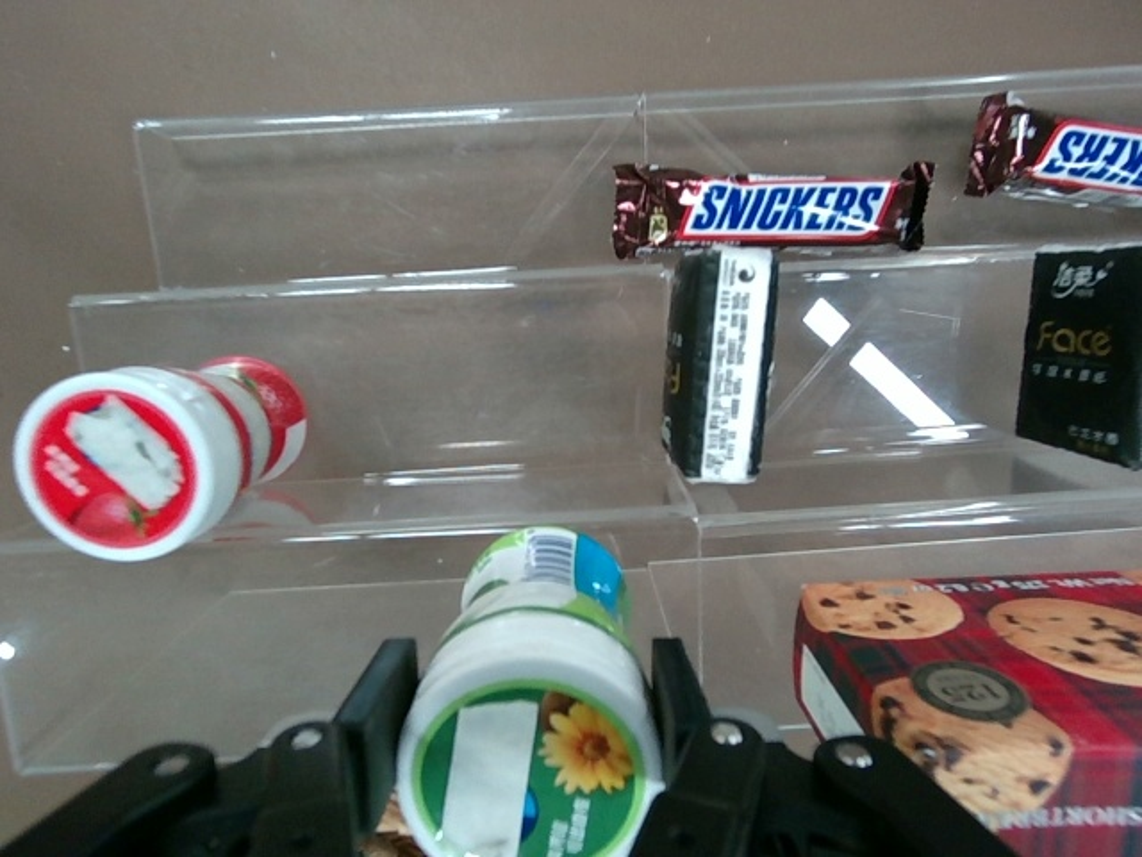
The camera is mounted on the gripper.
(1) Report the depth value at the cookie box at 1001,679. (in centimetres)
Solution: 16.6
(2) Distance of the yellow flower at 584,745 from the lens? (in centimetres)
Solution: 13.2
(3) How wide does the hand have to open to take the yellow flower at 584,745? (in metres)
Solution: 0.014
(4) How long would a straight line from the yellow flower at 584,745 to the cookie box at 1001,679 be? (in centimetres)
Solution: 10.8
